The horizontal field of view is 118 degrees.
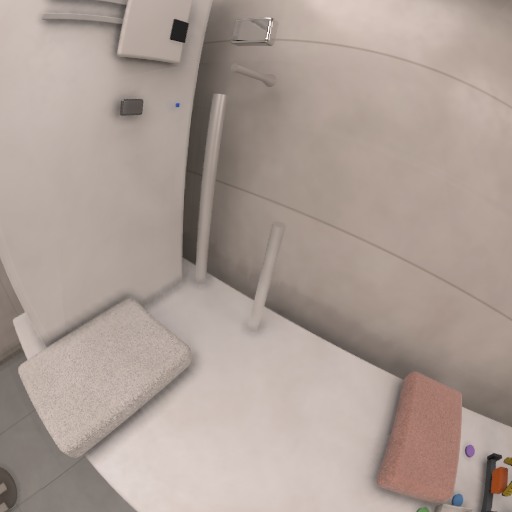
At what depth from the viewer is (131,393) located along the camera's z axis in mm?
473

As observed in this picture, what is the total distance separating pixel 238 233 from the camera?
105.6cm

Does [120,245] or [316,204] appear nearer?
[120,245]

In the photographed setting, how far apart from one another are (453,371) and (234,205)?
116.7cm

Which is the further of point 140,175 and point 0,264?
point 0,264

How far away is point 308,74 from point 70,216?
79.5 cm

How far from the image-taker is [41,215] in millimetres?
393

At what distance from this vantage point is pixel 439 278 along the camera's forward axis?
2.168 feet

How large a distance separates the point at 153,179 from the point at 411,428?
3.342 feet

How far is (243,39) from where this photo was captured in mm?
464

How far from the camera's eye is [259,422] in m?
0.556

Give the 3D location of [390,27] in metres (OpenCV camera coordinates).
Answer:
(0.396, -0.673, 0.431)

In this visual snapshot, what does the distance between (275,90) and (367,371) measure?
1018mm

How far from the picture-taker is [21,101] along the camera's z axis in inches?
9.64

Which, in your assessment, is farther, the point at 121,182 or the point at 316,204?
the point at 316,204

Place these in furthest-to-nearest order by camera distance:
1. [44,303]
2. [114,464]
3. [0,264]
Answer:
[0,264] → [44,303] → [114,464]

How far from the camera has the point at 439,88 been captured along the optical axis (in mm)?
449

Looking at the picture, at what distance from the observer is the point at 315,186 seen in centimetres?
79.3

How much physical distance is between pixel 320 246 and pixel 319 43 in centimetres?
70.9

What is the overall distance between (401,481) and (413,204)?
2.534 ft

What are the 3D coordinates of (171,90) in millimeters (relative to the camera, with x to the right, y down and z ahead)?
(-224, -439, 532)

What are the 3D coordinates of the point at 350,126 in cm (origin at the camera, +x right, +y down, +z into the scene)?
(28.8, -39.4, 64.9)

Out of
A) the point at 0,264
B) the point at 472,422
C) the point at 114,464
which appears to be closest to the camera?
the point at 114,464
